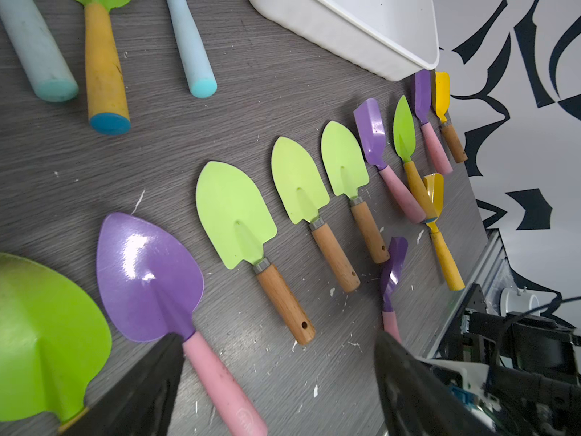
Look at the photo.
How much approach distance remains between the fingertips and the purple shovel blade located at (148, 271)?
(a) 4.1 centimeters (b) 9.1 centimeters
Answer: (b)
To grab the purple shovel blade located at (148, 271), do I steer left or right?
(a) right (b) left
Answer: (b)
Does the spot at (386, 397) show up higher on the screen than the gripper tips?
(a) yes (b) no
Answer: (b)
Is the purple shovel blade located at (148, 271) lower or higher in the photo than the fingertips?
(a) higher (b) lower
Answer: (a)
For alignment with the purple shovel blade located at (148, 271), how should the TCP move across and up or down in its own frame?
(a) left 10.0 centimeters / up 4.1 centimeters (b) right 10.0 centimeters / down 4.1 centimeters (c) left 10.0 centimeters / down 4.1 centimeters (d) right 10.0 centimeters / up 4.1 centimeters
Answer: (c)
